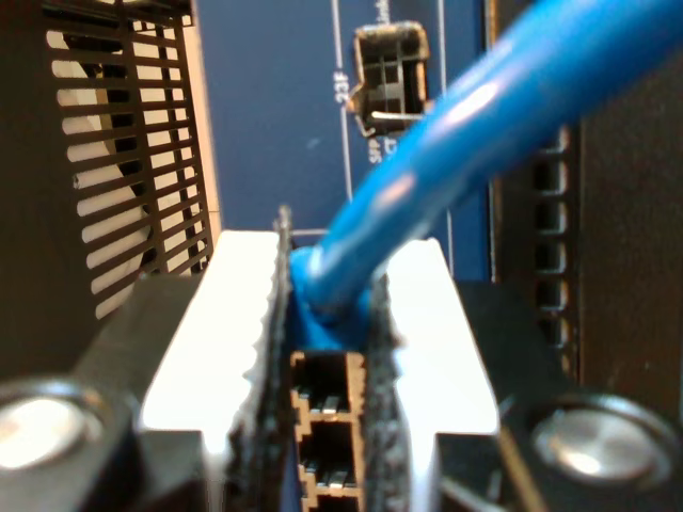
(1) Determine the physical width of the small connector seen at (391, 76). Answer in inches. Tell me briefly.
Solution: Width-wise, the small connector seen at (391, 76) comes in at 0.4 inches.
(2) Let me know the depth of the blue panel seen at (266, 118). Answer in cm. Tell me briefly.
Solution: The blue panel seen at (266, 118) is at a depth of 10.3 centimetres.
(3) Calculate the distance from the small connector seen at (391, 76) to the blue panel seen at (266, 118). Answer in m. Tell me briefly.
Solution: Straight-line distance, the small connector seen at (391, 76) to the blue panel seen at (266, 118): 0.021 metres.
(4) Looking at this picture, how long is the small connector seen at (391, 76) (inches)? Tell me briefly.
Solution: The span of the small connector seen at (391, 76) along its longest direction is 0.6 inches.
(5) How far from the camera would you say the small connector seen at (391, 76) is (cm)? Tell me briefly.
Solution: In camera coordinates, the small connector seen at (391, 76) has a depth of 9.9 centimetres.
